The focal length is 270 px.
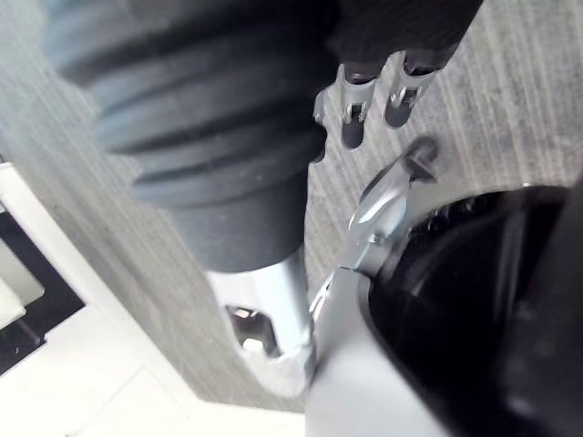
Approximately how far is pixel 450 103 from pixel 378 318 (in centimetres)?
52.5

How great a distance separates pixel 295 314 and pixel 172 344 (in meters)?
1.30

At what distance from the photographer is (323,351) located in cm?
9.9

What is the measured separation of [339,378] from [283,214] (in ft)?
0.20

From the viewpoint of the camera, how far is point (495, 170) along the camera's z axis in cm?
49.4

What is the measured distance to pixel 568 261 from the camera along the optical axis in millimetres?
68

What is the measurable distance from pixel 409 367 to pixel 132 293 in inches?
50.23

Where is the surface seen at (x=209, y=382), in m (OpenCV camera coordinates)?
(-0.326, 0.659, 1.189)

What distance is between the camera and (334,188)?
2.027 feet

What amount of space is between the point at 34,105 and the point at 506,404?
1319 mm

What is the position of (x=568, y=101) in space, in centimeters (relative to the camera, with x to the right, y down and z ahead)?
(44.2, -20.1, 42.2)

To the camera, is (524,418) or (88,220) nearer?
(524,418)

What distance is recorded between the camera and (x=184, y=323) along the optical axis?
1.08 m

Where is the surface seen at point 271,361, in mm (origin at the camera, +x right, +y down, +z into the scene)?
(-4, 37, 77)

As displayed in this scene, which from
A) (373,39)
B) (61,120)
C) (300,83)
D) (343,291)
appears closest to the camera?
(300,83)

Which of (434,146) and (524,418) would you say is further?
(434,146)

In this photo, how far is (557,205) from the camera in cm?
8.3

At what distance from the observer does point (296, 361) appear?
8.1 cm

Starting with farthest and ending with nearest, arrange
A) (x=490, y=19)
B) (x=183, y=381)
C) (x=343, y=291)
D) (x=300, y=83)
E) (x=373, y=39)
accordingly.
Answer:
(x=183, y=381) > (x=490, y=19) > (x=343, y=291) > (x=373, y=39) > (x=300, y=83)

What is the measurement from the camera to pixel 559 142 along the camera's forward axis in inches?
17.54

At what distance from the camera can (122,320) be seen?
1.29 metres

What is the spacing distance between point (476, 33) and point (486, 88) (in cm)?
8.7

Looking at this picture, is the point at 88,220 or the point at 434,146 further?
the point at 88,220
